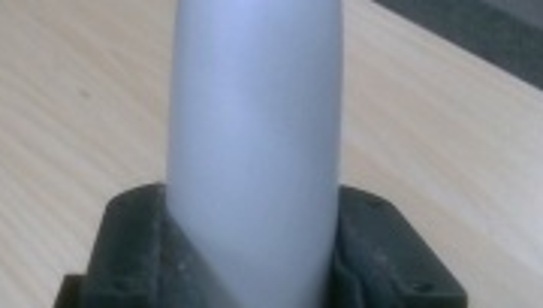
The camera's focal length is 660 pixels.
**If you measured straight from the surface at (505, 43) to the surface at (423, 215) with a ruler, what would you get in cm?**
131.2 centimeters.

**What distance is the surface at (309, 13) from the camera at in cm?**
8.8 centimeters.

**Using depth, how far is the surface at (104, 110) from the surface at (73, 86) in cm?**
3.1 centimeters.

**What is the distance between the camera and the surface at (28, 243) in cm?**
30.9 centimeters.

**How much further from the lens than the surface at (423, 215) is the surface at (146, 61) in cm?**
7.2 centimeters.

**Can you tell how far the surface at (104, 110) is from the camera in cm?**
37.8 centimeters.

